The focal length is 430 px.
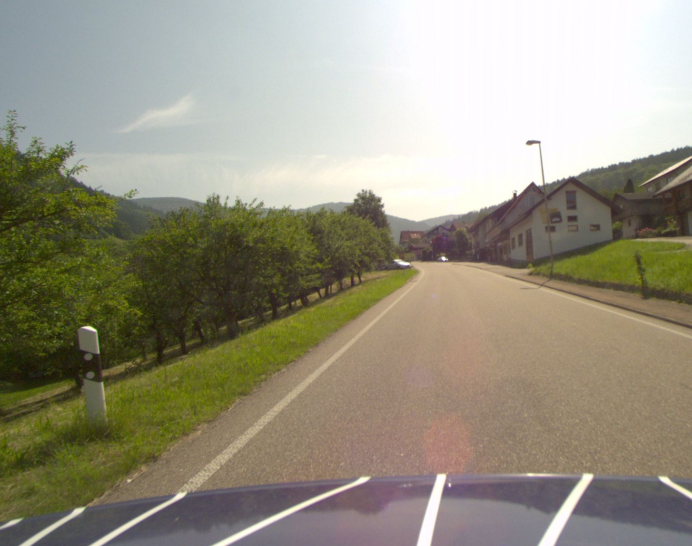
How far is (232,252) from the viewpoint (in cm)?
1488

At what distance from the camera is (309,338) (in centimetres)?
959

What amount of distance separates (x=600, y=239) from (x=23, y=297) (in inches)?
1822

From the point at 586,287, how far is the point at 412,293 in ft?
25.3

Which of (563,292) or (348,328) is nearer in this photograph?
(348,328)

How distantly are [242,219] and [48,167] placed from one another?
8.88 m

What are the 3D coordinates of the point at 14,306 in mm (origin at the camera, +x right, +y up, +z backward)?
(-4937, -495, -8112)

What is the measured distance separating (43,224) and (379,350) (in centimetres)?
555

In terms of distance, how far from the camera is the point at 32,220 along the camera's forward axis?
7.55 m

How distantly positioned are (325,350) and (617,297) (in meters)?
10.4

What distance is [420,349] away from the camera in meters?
7.82

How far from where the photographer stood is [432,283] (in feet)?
88.1

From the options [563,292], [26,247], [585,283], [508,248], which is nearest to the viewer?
[26,247]

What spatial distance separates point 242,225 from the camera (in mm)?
16580

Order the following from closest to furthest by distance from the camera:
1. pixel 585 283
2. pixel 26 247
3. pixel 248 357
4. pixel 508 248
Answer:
1. pixel 248 357
2. pixel 26 247
3. pixel 585 283
4. pixel 508 248

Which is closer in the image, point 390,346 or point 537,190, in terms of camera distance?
point 390,346

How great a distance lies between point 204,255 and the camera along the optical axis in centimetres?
1592

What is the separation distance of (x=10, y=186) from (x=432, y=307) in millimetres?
10251

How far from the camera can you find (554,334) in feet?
26.9

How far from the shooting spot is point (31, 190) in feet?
24.8

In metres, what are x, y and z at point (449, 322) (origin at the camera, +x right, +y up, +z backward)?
(2.72, -1.26, -10.76)

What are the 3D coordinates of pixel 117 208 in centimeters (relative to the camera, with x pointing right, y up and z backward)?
(-360, 109, -822)

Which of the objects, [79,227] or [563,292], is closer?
[79,227]
